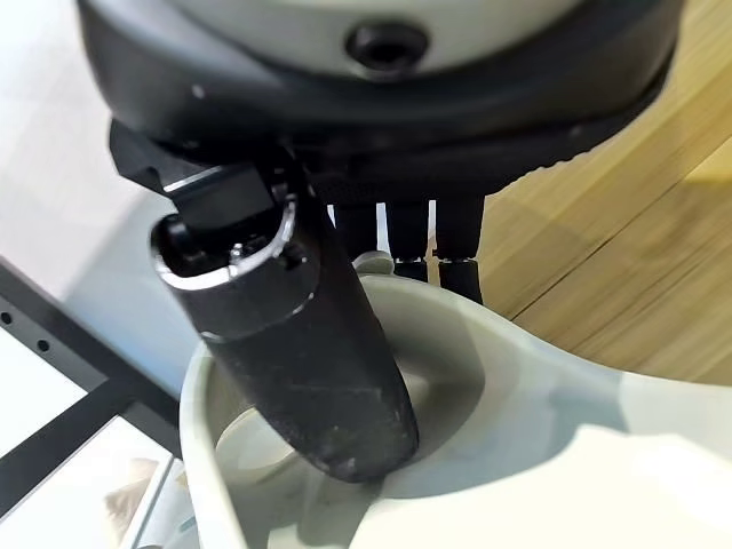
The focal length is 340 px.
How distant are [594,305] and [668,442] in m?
0.132

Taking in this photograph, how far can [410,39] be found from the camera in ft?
0.141

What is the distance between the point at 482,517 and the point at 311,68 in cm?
10.2

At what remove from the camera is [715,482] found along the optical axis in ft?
0.242

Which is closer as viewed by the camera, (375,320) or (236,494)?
(375,320)

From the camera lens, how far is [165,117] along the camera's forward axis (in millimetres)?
49

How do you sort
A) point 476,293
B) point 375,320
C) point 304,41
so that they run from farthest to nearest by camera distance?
1. point 476,293
2. point 375,320
3. point 304,41

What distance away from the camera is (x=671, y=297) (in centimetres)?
18.3

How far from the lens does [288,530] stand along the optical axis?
90mm

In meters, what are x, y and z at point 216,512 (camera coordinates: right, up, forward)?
(-0.033, -0.050, 0.076)

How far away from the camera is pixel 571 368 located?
0.100m

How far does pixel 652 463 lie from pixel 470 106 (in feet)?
0.301

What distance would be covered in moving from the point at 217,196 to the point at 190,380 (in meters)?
0.069

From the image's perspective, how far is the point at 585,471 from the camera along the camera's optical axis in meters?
0.087

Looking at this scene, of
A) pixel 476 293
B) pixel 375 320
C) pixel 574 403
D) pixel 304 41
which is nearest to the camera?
pixel 304 41

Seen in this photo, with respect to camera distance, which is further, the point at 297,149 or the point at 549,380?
the point at 549,380

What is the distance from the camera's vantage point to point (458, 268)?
14.1cm

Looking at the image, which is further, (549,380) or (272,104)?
(549,380)

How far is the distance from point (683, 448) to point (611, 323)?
13.6 centimetres

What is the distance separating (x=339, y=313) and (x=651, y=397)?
0.088 m

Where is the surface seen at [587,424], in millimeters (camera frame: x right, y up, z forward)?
(59, -37, 93)

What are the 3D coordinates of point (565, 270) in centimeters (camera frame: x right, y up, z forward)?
(11.4, 0.8, 19.9)

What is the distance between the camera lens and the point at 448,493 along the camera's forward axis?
0.092 meters
